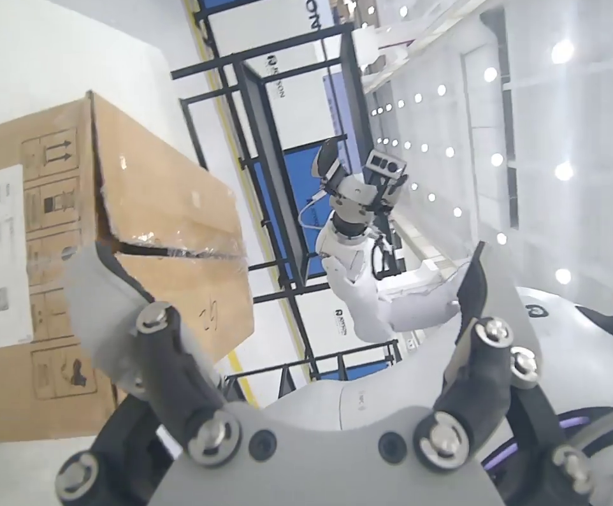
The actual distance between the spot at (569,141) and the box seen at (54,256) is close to 4.92m.
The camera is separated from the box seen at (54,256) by 0.22m.
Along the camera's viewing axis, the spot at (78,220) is 0.22m out.
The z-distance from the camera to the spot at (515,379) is 0.07m.
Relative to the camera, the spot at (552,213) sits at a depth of 3.96m.
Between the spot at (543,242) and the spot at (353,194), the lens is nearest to the spot at (353,194).
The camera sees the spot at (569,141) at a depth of 3.40m.
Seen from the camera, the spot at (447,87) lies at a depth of 4.81m.
